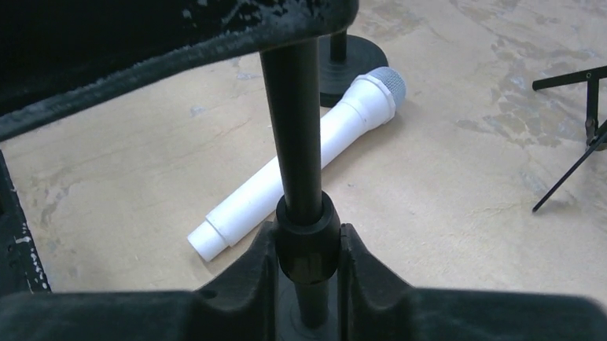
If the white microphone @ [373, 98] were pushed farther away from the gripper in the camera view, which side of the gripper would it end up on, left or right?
right
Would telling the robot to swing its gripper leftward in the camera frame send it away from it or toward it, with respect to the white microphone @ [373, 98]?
away from it
